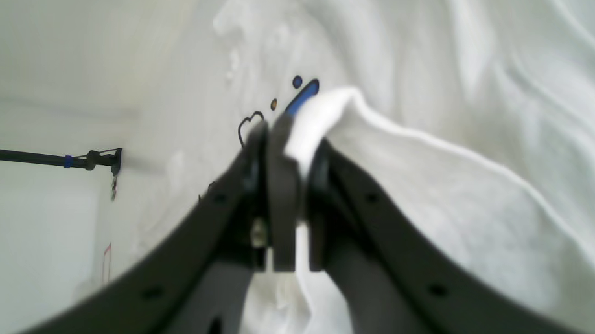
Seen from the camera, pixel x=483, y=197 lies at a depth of 6.6 in.
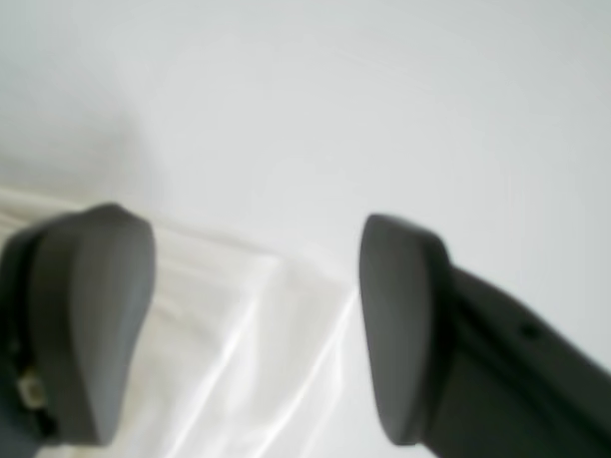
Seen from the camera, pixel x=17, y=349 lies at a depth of 3.0 in.
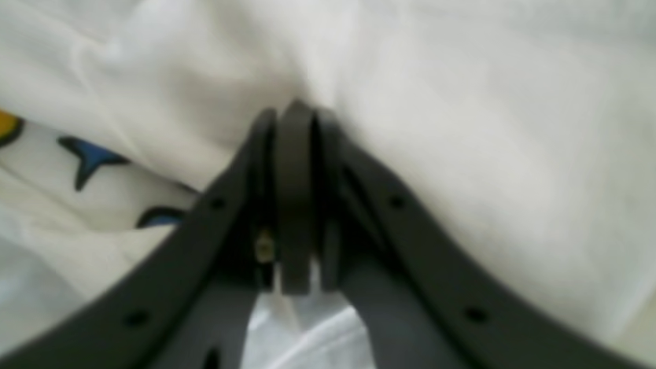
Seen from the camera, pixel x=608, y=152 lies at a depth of 5.0 in.
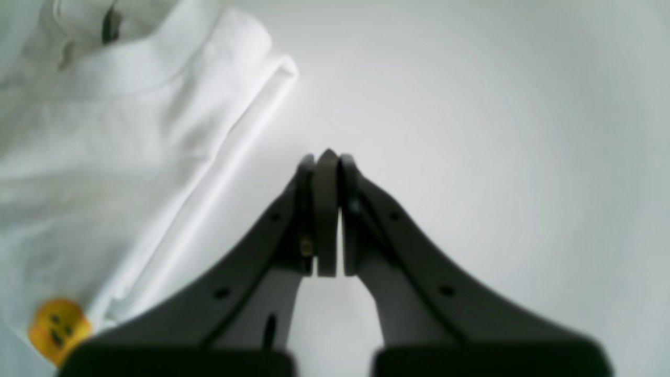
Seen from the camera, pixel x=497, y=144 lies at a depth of 6.2 in.
